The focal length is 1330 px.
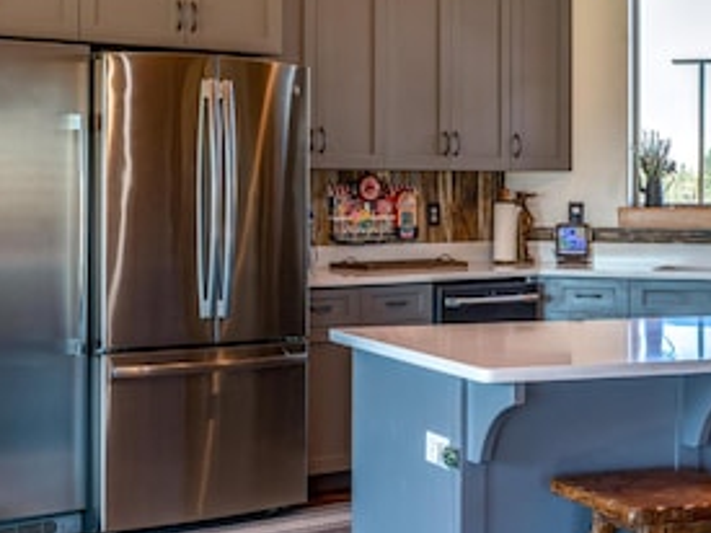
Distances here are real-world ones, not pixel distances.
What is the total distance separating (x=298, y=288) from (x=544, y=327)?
1.84 meters

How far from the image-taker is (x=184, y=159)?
4.74 metres

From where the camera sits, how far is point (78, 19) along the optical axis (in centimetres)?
471

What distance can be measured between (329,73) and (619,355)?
318 cm

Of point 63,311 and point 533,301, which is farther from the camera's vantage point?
point 533,301

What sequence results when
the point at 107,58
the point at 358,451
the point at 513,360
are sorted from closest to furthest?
the point at 513,360 → the point at 358,451 → the point at 107,58

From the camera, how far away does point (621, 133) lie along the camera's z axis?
651cm

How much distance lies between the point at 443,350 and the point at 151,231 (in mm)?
2062

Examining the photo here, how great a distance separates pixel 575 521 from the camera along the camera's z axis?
117 inches

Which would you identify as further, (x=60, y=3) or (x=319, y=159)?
(x=319, y=159)

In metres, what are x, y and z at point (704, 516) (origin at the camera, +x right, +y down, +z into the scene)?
(0.67, 0.48, 2.60)

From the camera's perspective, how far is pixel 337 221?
6127 mm

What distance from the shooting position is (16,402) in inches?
180

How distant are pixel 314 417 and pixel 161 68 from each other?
5.15ft

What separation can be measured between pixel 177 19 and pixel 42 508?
5.99ft

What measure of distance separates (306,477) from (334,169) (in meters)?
1.47

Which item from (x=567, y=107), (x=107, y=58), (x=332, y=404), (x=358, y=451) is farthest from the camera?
(x=567, y=107)

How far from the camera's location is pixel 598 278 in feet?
19.6

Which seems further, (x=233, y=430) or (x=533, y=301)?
(x=533, y=301)

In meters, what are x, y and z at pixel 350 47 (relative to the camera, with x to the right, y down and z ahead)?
(-0.02, -0.96, 5.79)

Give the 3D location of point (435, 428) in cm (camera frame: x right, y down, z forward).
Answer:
(17, 35, 294)

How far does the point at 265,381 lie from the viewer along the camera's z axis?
4.97 m

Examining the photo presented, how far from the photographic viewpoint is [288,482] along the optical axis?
509cm
